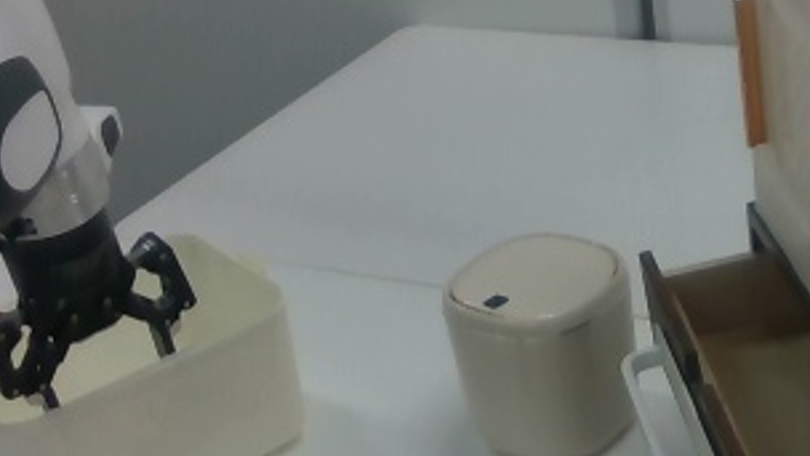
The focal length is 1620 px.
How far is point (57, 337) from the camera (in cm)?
112.6
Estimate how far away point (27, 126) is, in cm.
95.2
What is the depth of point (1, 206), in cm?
94.4
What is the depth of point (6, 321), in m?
1.108
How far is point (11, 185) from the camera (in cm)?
94.2
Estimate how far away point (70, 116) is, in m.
1.037
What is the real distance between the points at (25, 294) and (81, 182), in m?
0.100
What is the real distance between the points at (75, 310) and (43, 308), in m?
0.021
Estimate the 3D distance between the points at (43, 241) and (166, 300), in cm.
13.1
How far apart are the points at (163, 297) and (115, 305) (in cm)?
5.5
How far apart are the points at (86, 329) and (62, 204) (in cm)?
12.6
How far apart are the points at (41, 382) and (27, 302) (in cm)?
6.4
